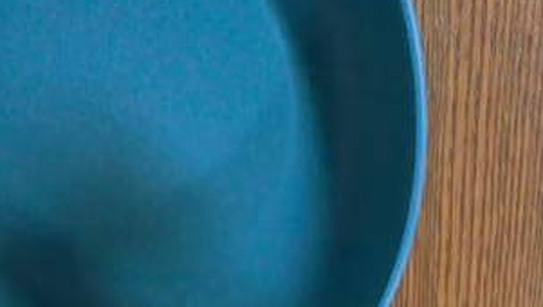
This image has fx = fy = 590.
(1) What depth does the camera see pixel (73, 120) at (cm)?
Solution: 20.3 cm
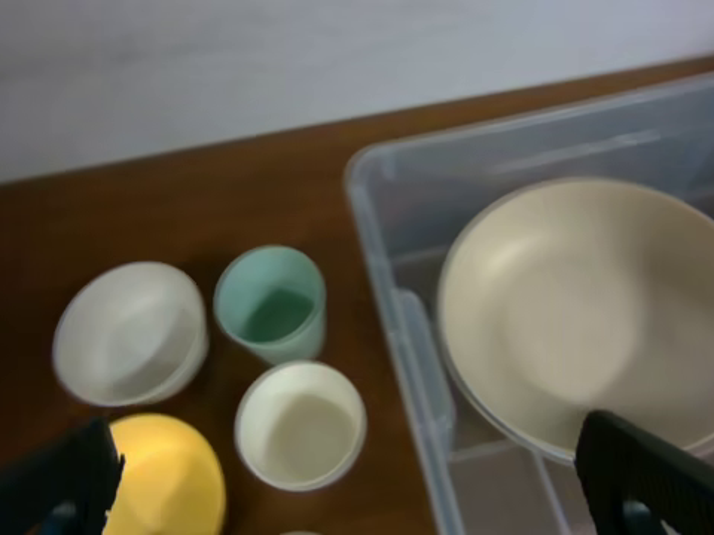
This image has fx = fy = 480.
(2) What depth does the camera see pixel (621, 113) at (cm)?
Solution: 34.0 cm
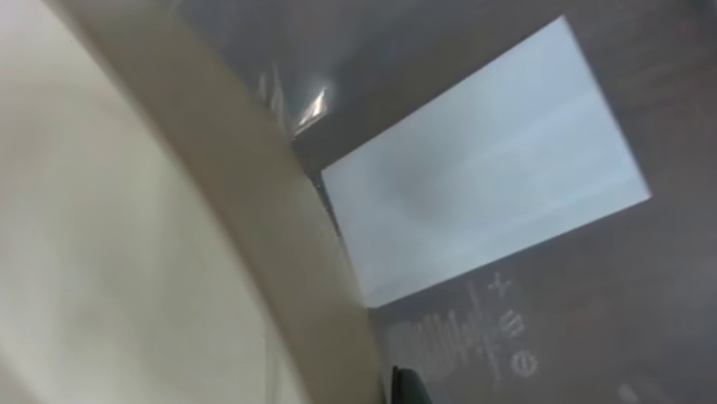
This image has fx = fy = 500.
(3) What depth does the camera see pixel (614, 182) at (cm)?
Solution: 16.8 cm
